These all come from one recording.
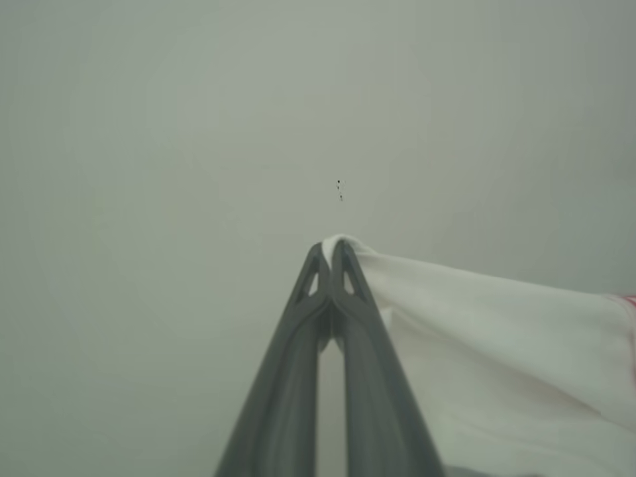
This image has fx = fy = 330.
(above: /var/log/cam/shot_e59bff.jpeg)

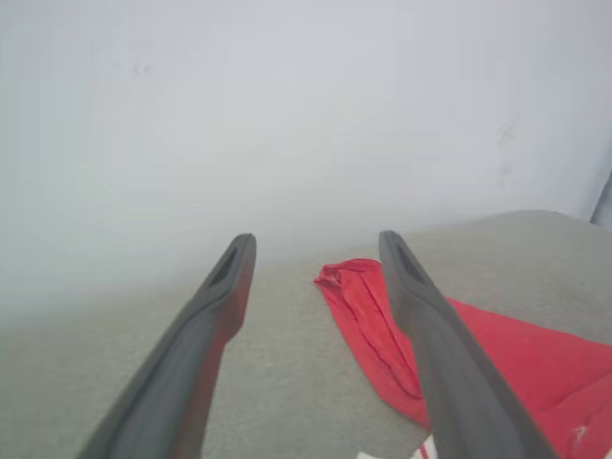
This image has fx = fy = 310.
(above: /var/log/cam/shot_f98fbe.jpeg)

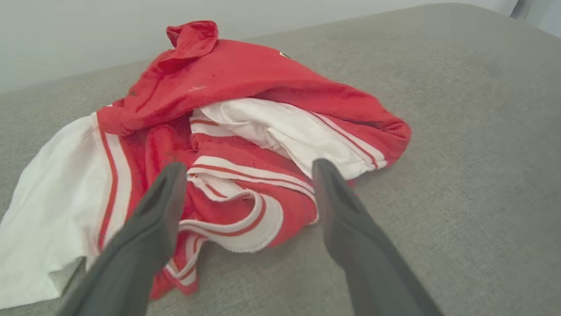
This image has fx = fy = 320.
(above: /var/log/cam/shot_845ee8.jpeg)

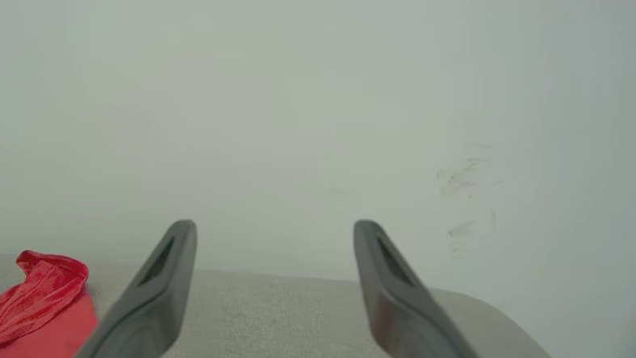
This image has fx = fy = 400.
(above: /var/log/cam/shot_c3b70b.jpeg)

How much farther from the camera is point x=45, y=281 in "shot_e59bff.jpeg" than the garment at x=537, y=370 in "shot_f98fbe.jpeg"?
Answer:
22.9 centimetres
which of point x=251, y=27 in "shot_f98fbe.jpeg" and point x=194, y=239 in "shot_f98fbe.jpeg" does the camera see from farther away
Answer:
point x=194, y=239 in "shot_f98fbe.jpeg"
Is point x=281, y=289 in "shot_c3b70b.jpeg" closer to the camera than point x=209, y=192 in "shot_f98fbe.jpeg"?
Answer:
yes
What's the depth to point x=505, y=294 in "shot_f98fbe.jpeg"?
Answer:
35.3 centimetres
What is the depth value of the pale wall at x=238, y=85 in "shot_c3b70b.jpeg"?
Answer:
59.5 centimetres
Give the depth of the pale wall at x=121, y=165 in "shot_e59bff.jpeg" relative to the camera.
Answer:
47.8 centimetres
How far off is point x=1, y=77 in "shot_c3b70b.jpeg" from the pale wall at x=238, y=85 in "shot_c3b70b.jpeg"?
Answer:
35.6 centimetres
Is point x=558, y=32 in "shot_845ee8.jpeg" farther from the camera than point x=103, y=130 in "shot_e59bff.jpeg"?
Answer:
yes
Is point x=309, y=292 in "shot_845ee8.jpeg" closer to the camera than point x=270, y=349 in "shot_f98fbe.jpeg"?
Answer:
yes
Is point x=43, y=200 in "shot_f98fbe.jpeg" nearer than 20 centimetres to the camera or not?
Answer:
no
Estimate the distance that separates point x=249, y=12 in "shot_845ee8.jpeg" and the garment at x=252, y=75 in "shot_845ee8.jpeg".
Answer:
40.4 centimetres
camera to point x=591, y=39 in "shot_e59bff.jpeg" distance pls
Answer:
54.4 centimetres
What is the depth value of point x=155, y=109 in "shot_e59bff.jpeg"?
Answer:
47.0 centimetres
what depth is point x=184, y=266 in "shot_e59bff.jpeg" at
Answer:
50.6 centimetres
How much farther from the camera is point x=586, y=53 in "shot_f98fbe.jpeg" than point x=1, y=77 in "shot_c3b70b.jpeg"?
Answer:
11.7 centimetres
